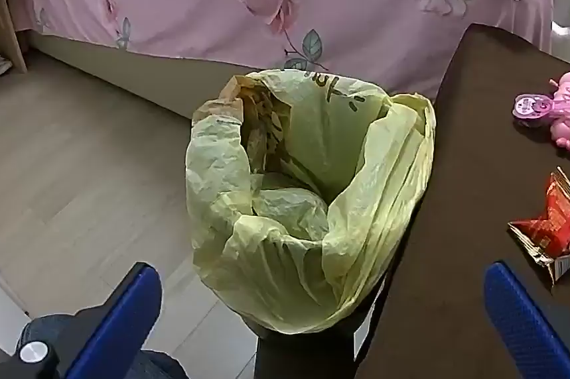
Assuming grippers parked at each side edge of the image and the closer one picks things up, will the left gripper pick up the orange wrapper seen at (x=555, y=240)? No
If the left and right halves of the photo were swapped, would the orange wrapper end up in the right half? No
